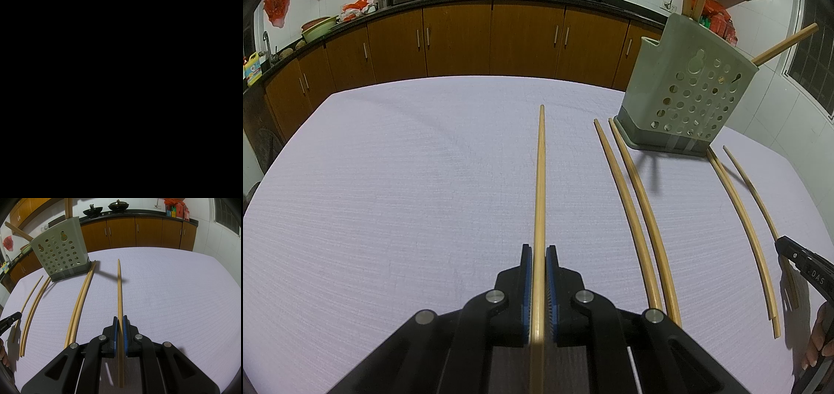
1. Not the pixel distance, the real one: how far is the surface at (172, 268) from the surface at (125, 375), in cm?
24.8 centimetres
2. How far away does the surface at (86, 318) sit from the point where this was shot, in cm?
14.0 centimetres
3. How far off is the surface at (75, 337) from whoever took this picture, in cm?
11.9 centimetres
4. Please tell me the depth of the surface at (125, 375) as seen from the camera. In cm, please.
8.3 centimetres
5. Tell me how far into the scene the surface at (171, 263) sits, measured from the camera. In cm, please.
22.5 centimetres
6. Estimate the camera's range to the surface at (172, 268). In cm, please.
20.8 centimetres
7. Tell me how much more distant the surface at (99, 245) is than the surface at (144, 252). In cm, please.
89.8 centimetres
